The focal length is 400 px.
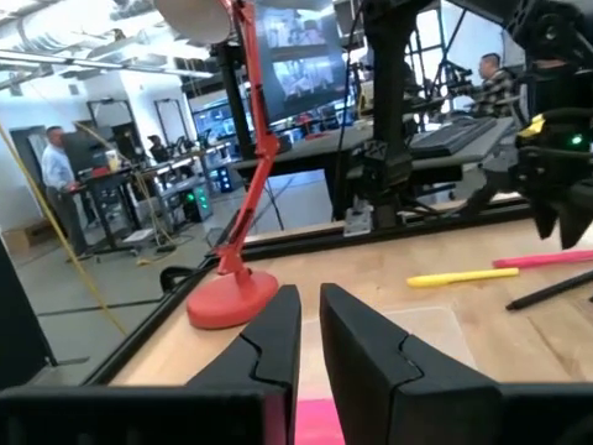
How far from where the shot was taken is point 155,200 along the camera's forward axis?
476.1 cm

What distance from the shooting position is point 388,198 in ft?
2.504

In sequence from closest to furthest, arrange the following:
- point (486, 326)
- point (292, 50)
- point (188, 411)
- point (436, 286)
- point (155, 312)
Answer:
1. point (188, 411)
2. point (486, 326)
3. point (436, 286)
4. point (155, 312)
5. point (292, 50)

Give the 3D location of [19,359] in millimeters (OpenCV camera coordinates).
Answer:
(-1679, 827, 2280)

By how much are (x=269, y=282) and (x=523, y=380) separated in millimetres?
367

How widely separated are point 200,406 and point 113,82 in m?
5.926

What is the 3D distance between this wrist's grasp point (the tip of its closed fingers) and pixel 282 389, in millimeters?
54

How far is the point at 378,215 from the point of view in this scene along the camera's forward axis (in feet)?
2.545

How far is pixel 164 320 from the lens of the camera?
2.090ft

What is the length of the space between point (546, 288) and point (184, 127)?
17.475 feet

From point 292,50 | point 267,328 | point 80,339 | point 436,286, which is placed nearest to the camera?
point 267,328

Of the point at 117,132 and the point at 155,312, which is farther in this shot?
the point at 117,132

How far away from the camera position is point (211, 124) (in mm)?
5347

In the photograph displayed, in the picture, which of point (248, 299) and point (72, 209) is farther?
point (72, 209)

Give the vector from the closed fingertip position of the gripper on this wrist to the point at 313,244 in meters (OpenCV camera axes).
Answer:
(0.029, 0.023, 0.687)

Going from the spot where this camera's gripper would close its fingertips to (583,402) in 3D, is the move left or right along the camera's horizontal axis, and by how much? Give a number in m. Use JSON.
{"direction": "right", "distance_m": 0.022}

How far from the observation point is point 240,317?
1.867 ft

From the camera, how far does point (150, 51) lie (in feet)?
17.202

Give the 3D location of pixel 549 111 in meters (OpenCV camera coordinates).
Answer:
(0.279, -0.122, 0.461)

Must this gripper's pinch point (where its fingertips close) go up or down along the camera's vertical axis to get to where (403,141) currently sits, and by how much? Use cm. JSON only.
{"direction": "up", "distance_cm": 16.2}

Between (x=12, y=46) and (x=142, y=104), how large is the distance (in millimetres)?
1520

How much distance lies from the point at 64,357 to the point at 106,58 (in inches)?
161.75

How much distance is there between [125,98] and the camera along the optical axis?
511.2 cm

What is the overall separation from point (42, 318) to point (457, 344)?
3.699m

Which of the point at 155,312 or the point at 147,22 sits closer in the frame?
the point at 155,312

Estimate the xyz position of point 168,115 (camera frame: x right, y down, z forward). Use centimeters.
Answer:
(-170.9, -142.4, 523.2)

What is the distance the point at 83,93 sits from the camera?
5.069m
